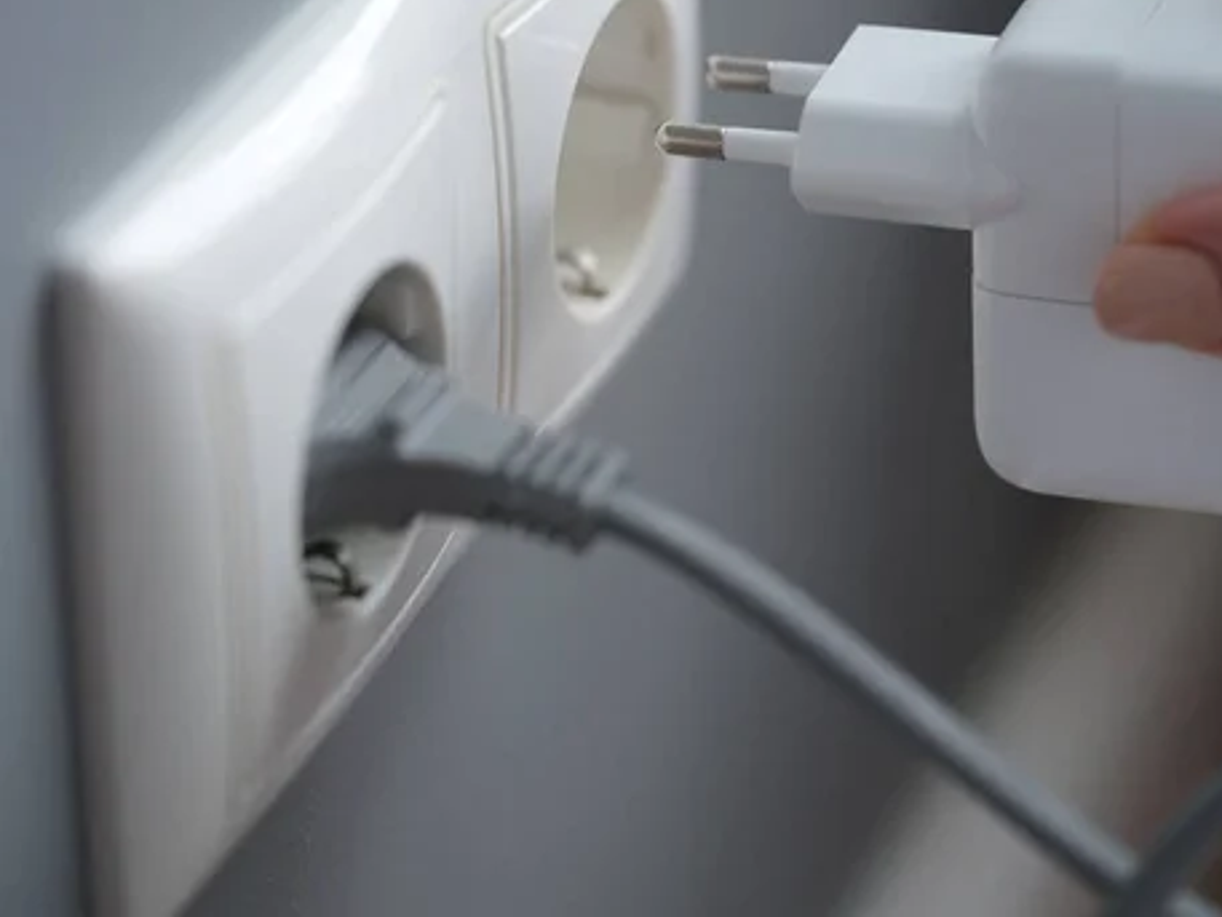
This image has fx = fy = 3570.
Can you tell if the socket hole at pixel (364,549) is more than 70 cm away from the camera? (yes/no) No.
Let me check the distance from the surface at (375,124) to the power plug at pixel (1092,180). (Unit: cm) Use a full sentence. The Euclidean distance from the surface at (375,124) to the power plug at pixel (1092,180) measures 8.3 cm.
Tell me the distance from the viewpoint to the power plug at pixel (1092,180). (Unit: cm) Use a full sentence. The power plug at pixel (1092,180) lies at roughly 41.8 cm from the camera.
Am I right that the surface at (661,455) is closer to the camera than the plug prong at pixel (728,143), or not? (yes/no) No.
